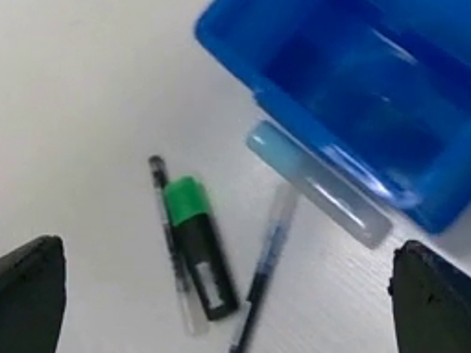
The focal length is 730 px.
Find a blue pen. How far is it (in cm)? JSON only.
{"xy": [285, 198], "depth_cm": 50.8}
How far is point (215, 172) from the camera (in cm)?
54.0
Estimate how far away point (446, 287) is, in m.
0.113
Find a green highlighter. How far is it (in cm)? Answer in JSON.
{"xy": [194, 231], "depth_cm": 51.3}
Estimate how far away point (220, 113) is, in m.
0.554
